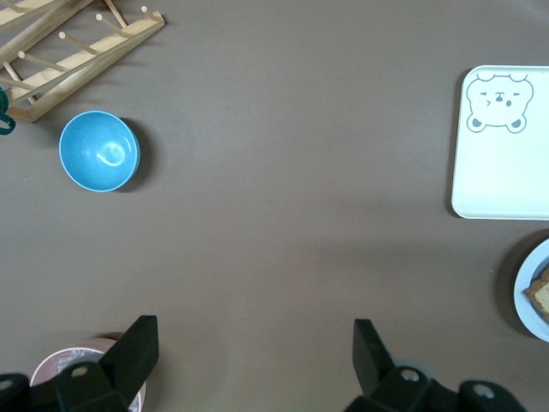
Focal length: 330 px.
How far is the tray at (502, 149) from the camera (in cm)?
58.2
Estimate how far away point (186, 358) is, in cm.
65.9
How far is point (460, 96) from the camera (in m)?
0.582
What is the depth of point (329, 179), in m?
0.607
